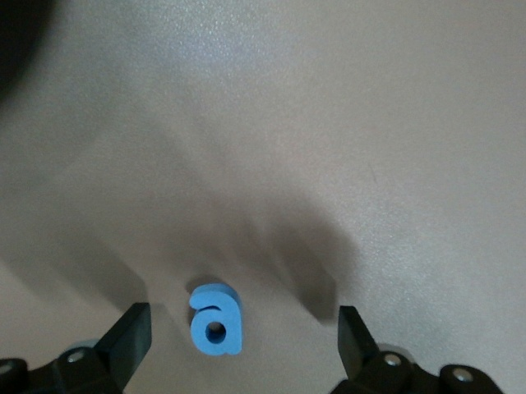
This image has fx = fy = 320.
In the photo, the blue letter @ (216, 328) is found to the left of the gripper.
